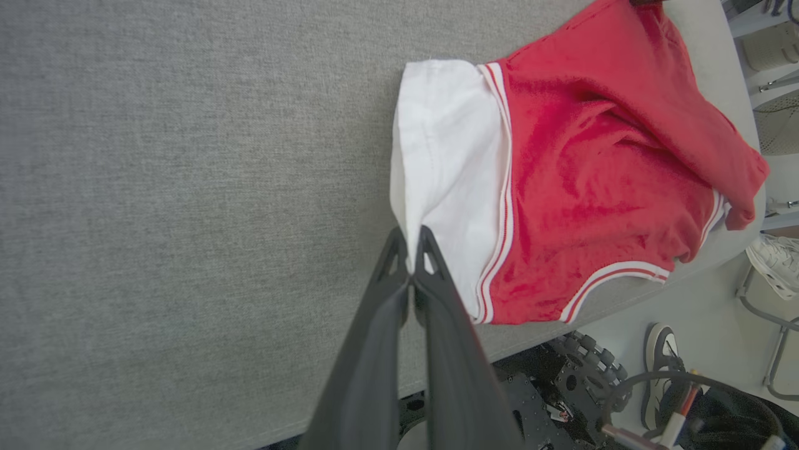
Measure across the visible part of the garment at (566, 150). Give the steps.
Physical size ≈ 19.0 cm
Endpoints: (529, 44), (612, 278)
Apparent size = √((612 - 529)² + (278 - 44)²) = 248 px
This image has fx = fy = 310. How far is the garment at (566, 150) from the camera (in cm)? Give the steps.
Distance = focal length · physical size / apparent size = 310 · 19.0 / 248 = 23.8 cm
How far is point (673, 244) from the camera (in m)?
0.265
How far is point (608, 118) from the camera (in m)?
0.239
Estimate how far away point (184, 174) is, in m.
0.134
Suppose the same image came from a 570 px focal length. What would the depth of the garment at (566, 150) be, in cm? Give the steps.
Distance = focal length · physical size / apparent size = 570 · 19.0 / 248 = 43.7 cm
